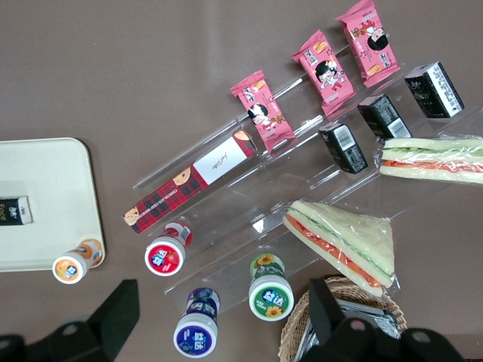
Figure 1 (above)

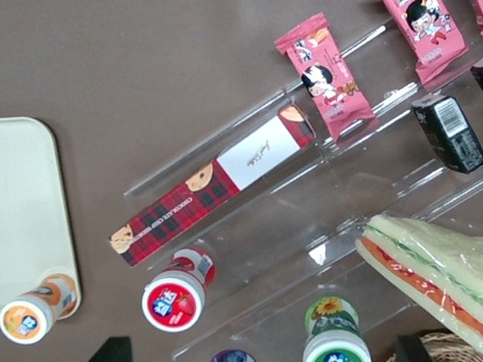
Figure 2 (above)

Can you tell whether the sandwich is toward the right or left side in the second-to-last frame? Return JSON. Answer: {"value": "right"}
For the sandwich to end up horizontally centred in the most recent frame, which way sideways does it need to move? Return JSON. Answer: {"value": "left"}
